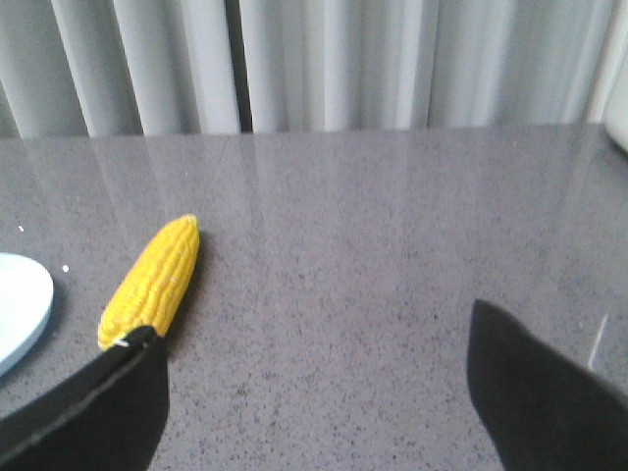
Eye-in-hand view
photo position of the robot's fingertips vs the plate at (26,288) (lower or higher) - lower
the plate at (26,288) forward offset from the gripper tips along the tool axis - 29cm
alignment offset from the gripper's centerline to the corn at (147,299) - 13cm left, then 11cm down
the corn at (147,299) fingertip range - 28cm
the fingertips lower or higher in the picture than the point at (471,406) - higher
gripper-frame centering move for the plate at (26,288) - 26cm left, then 14cm down
